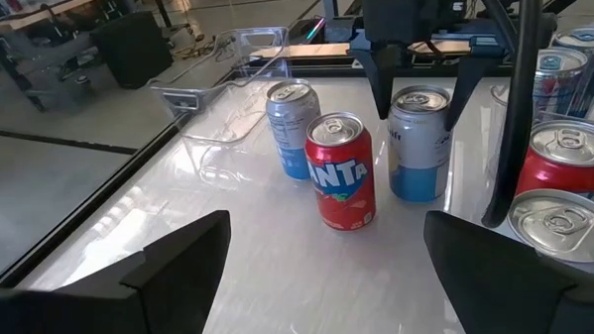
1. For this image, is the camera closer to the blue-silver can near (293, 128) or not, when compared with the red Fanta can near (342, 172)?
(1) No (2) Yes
(1)
